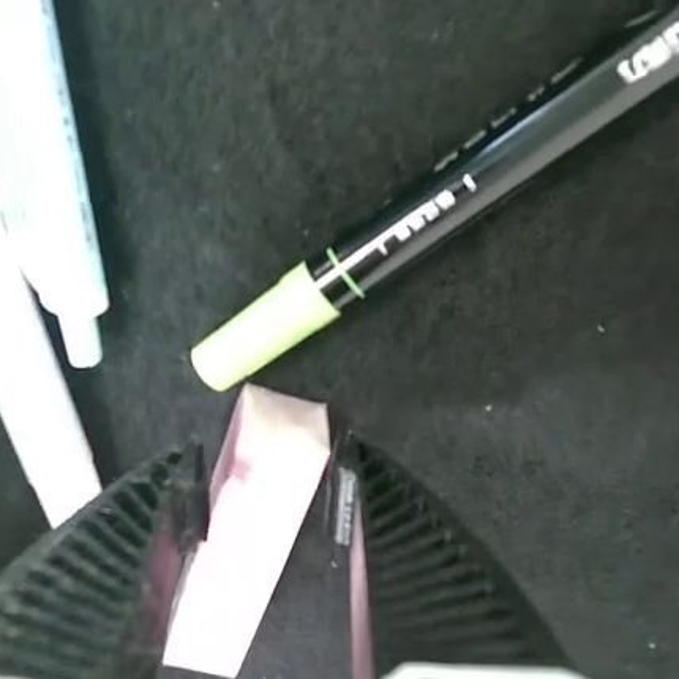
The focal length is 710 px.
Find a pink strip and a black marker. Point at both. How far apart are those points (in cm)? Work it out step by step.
Pink strip: at (253, 553), depth: about 13.7 cm
Black marker: at (504, 176), depth: about 11.1 cm
Gap in the image plane: about 7.6 cm
Depth gap = 13.7 - 11.1 = 2.6 cm
Total distance = sqrt(gap in the image plane^2 + depth gap^2) = sqrt(7.6^2 + 2.6^2) = 8.0 cm
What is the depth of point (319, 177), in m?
0.12
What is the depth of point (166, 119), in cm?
11.3
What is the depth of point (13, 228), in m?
0.12
